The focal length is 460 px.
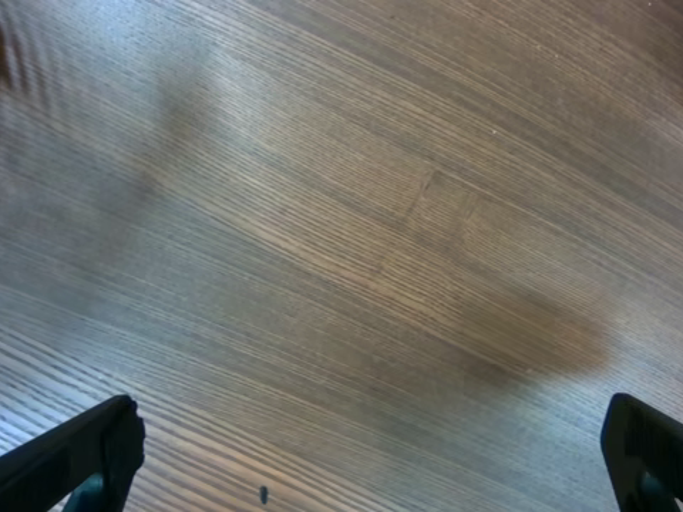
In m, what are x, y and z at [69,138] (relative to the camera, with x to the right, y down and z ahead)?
(-0.170, -0.073, 0.299)

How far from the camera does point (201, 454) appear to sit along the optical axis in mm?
320

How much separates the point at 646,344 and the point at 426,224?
19.7 cm

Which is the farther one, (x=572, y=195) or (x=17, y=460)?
(x=572, y=195)

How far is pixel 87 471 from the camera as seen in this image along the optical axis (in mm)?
82

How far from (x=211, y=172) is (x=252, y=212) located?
0.119ft

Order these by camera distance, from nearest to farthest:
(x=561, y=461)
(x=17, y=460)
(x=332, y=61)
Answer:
(x=17, y=460) → (x=332, y=61) → (x=561, y=461)

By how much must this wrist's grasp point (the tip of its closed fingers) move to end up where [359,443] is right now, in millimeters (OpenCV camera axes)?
(7, 99, 232)

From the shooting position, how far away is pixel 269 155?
0.307 metres

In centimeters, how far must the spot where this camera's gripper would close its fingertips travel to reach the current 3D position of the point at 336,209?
22.7

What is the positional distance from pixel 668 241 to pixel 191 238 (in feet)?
1.130

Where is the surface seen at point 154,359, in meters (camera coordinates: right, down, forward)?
(-0.123, 0.068, 0.313)

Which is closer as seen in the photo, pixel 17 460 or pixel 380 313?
pixel 17 460

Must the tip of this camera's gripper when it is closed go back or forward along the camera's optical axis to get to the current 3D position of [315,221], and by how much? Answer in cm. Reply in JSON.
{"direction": "forward", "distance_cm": 21.7}

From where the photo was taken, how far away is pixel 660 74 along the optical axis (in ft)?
1.049

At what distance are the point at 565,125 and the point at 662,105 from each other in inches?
3.08

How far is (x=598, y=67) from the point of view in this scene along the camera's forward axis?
31.7cm

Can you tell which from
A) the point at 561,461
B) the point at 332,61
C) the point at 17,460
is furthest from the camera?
the point at 561,461

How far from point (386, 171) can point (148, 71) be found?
0.164m

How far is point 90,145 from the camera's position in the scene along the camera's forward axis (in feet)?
0.985

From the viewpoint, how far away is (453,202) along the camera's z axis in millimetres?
317

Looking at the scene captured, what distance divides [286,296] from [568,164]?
221 millimetres

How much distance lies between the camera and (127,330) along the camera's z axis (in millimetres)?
311

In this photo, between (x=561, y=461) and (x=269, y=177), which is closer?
(x=269, y=177)

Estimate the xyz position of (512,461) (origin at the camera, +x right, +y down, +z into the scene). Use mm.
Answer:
(128, 154, 335)

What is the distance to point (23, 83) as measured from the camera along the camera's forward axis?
29.5cm

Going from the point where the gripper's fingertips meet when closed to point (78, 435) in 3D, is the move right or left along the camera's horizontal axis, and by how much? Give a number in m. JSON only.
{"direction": "left", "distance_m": 0.050}
